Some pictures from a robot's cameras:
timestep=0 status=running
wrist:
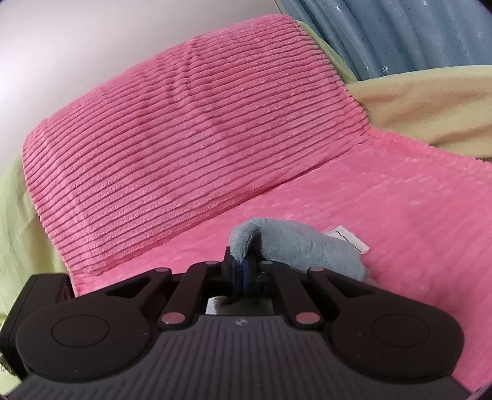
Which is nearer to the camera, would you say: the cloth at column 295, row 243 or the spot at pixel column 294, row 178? the cloth at column 295, row 243
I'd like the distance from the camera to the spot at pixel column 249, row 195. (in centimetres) 49 centimeters
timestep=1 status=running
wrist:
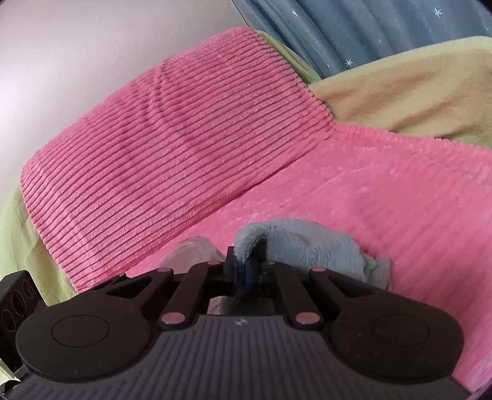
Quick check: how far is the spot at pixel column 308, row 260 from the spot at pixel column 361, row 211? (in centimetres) 18 centimeters
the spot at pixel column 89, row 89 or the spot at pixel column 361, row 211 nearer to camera the spot at pixel column 361, row 211
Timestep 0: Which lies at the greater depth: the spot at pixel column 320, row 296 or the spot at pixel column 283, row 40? the spot at pixel column 283, row 40
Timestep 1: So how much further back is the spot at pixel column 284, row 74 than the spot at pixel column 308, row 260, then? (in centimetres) 40 centimeters
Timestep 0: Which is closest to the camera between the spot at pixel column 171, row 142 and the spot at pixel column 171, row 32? the spot at pixel column 171, row 142
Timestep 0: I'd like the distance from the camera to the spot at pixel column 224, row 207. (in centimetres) 48 centimeters
